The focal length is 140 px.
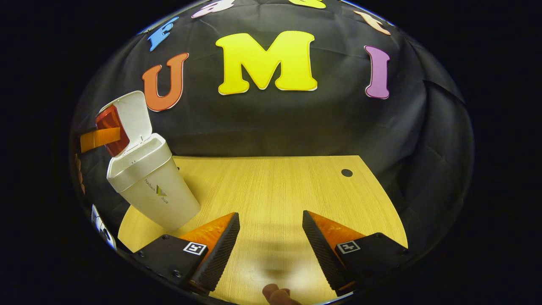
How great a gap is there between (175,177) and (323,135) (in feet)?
1.892

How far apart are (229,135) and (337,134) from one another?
478 mm

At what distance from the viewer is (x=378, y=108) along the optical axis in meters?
0.426

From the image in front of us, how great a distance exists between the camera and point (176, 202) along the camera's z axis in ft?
0.990

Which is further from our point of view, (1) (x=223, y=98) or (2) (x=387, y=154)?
(2) (x=387, y=154)

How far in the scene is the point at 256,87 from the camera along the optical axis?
0.418 m

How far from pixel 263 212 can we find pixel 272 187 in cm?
12.1

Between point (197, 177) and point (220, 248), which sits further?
point (197, 177)

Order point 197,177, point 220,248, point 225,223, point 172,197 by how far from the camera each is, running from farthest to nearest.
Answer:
1. point 197,177
2. point 172,197
3. point 225,223
4. point 220,248

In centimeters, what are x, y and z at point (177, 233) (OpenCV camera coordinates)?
(-32.4, 29.7, 30.5)

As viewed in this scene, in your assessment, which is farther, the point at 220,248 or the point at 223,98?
the point at 223,98

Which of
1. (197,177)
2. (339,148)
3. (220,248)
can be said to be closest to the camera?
(220,248)

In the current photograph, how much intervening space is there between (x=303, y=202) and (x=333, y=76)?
0.526 metres

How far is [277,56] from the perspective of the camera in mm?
340

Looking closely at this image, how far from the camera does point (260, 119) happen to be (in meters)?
0.506

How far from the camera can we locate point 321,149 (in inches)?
24.27

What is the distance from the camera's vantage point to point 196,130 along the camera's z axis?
53.4 centimetres

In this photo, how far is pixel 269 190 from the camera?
0.492 metres

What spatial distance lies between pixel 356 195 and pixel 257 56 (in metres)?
0.677

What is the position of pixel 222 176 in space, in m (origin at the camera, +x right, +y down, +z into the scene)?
(-0.219, 0.097, 0.560)

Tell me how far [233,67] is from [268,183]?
51.7 centimetres

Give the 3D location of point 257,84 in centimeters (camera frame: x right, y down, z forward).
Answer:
(-5.2, -28.7, 41.1)

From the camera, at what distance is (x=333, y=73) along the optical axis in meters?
0.364
